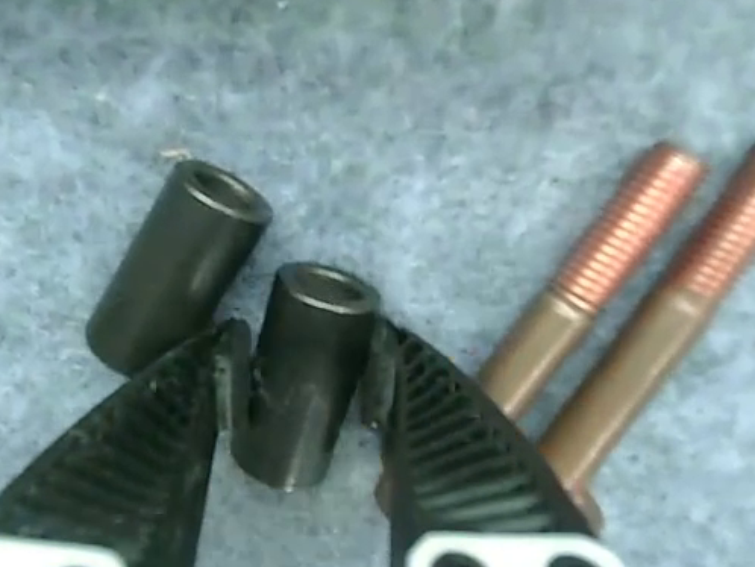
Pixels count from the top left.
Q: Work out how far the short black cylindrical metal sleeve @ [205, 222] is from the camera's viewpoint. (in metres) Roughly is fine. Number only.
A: 0.10
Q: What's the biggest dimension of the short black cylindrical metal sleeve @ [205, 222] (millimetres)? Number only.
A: 37
